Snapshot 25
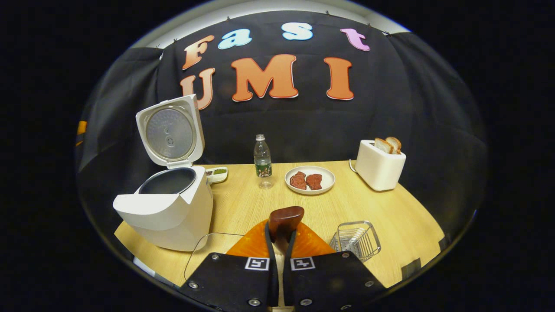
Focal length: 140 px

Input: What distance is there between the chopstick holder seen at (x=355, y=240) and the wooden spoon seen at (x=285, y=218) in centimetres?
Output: 27.3cm.
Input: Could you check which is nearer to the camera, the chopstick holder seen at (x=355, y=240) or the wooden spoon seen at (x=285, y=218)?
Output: The wooden spoon.
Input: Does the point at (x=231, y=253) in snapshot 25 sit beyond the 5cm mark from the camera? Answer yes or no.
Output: Yes.
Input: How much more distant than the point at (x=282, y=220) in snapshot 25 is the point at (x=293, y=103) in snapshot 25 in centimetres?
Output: 57.7cm.
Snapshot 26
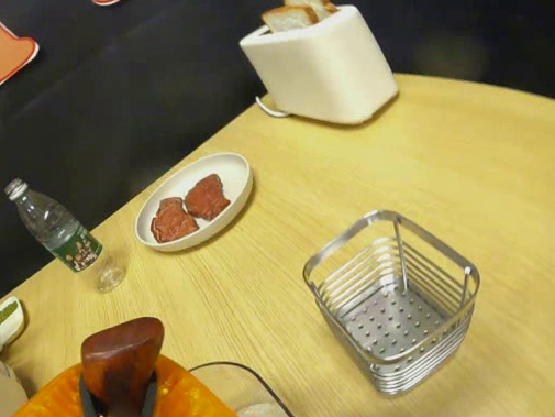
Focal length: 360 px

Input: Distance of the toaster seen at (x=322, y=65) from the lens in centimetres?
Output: 41.4cm.
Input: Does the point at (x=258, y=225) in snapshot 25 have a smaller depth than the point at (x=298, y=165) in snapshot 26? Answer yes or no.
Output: Yes.
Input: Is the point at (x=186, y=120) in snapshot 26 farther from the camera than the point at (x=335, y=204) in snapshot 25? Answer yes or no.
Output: Yes.
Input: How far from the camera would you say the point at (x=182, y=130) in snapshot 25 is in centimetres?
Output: 33.2cm.
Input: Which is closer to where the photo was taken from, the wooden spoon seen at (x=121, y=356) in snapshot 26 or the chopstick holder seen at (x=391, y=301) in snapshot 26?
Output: The wooden spoon.
